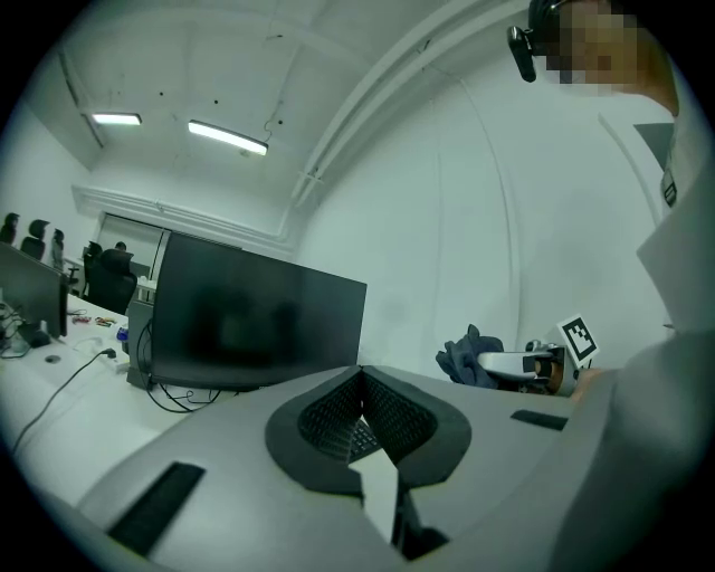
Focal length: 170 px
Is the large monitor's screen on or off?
off
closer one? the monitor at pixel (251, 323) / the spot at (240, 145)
The monitor at pixel (251, 323).
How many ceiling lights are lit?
two
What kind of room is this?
an office or lab workspace
